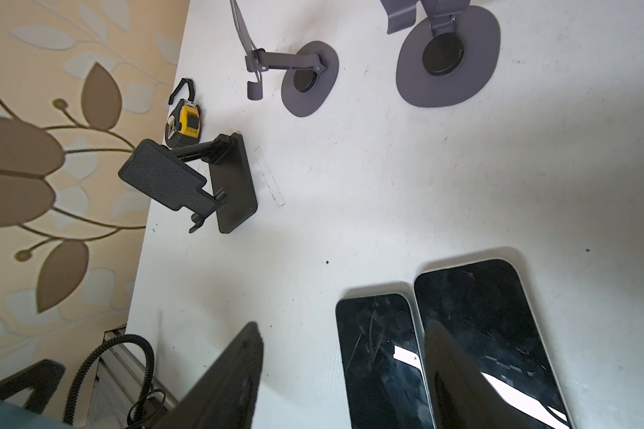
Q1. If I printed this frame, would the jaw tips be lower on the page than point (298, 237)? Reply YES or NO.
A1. YES.

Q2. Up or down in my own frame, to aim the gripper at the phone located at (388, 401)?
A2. Down.

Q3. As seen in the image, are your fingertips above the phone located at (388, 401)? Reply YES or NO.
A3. YES.

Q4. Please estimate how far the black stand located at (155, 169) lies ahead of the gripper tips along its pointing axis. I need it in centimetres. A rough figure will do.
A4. Approximately 19 cm.

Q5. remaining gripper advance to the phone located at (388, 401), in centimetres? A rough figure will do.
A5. Approximately 5 cm.

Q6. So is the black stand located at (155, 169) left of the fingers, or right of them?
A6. Left.

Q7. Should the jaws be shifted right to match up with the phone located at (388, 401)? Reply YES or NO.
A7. YES.

